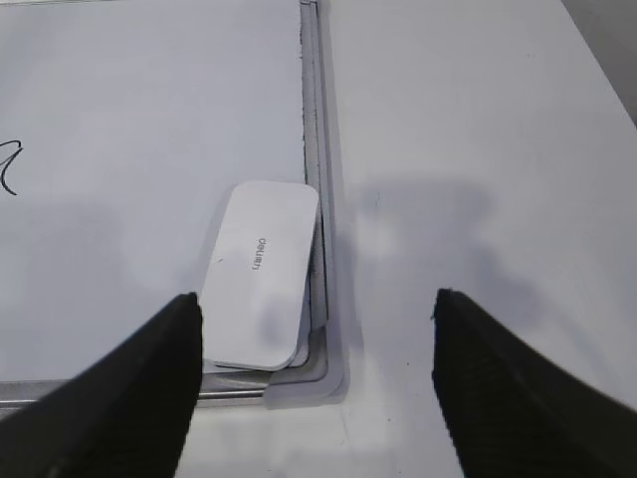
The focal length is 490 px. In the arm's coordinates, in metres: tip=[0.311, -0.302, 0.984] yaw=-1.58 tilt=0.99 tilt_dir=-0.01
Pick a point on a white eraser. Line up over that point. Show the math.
White eraser: pixel (261, 285)
Spot straight below the gripper: (311, 440)
Error right in the picture ≈ -0.029 m
Error up in the picture ≈ 0.079 m
Picture right, in the arm's axes = (cos(yaw), sin(yaw)) = (cos(-1.58), sin(-1.58)) = (-0.009, -1.000)
Picture up, in the arm's axes = (-sin(yaw), cos(yaw)) = (1.000, -0.009)
Move = error right * picture right + error up * picture up = -0.029 * (-0.009, -1.000) + 0.079 * (1.000, -0.009) = (0.079, 0.028) m
Target = tip + move = (0.311, -0.302) + (0.079, 0.028) = (0.390, -0.274) m
Distance to move = sqrt(0.079^2 + 0.028^2) = 0.084 m
Lined up to begin with (within 0.02 m)? 0.084 >= 0.02, so no
